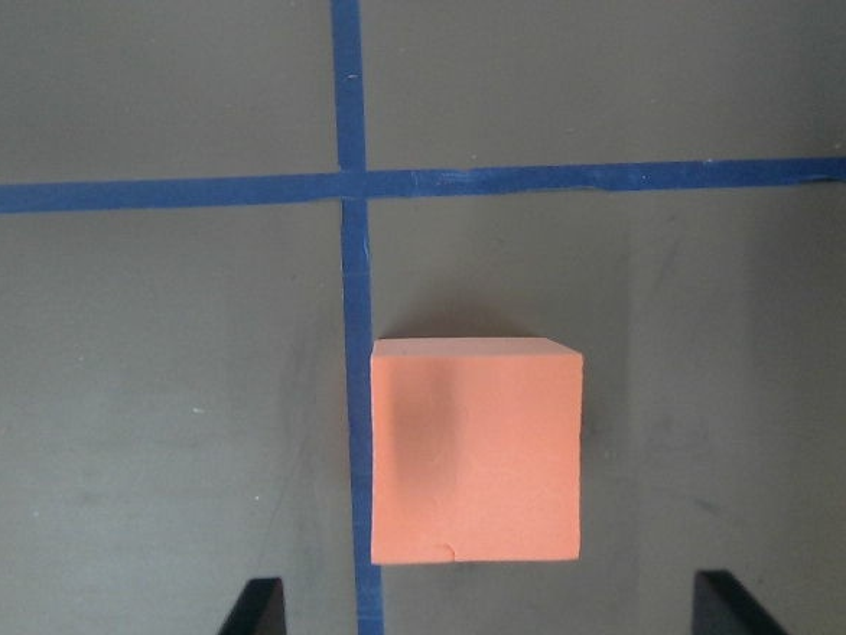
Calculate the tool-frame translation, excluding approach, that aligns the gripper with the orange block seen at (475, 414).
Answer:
0.1 centimeters left / 3.6 centimeters up.
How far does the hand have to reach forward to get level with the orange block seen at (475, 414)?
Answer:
3.3 centimeters.
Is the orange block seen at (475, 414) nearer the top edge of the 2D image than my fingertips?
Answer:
Yep.
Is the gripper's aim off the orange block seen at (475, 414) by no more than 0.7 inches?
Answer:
Nope.
